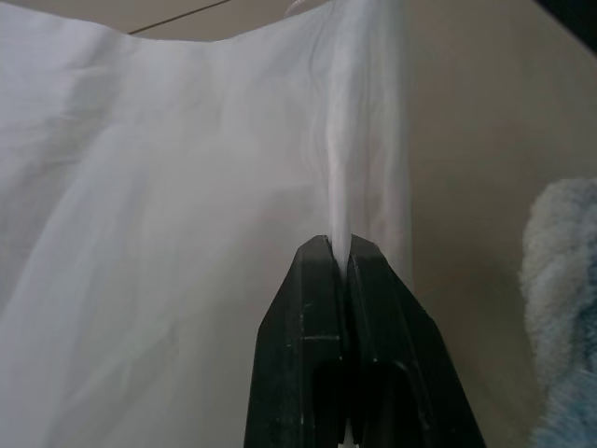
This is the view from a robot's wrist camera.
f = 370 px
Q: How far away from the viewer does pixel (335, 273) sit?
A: The camera is 7.4cm from pixel (335, 273).
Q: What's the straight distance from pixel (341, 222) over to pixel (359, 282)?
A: Around 1.8cm, point to point.
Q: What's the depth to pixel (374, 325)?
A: Estimated at 6.2cm.
